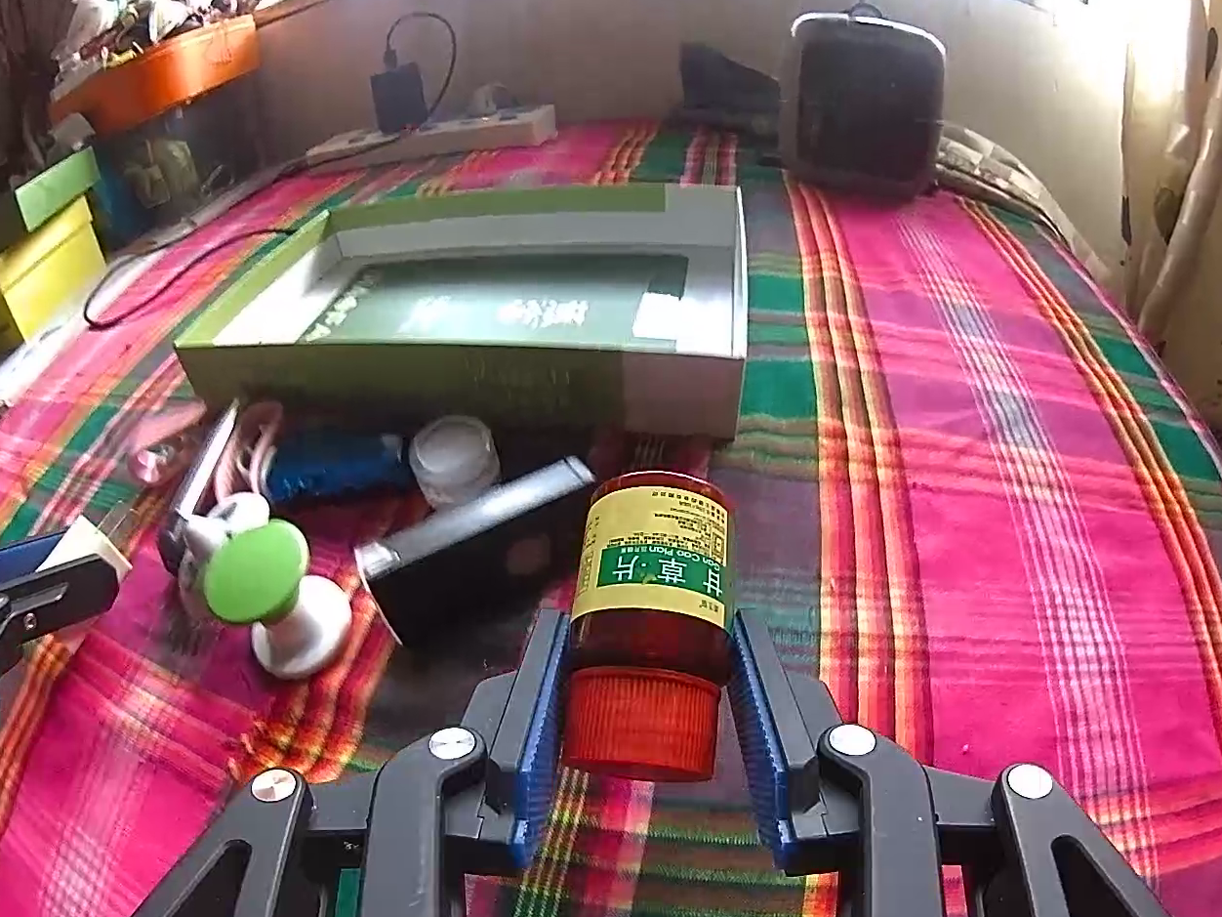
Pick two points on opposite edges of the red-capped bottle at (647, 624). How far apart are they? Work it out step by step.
Actual size: about 2.8 cm
Endpoints: (572, 619), (727, 630)
Size in pixels = sqrt((727 - 572)^2 + (630 - 619)^2) = 155 px
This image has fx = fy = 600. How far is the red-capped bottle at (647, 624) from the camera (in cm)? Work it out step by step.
Distance from the camera = focal length * actual size / size in pixels = 600 * 2.8 / 155 = 10.8 cm
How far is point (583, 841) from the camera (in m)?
0.116
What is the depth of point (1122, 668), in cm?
13.2
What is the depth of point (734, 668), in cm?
10.2
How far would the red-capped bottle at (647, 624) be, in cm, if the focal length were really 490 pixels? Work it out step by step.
Distance from the camera = focal length * actual size / size in pixels = 490 * 2.8 / 155 = 8.9 cm
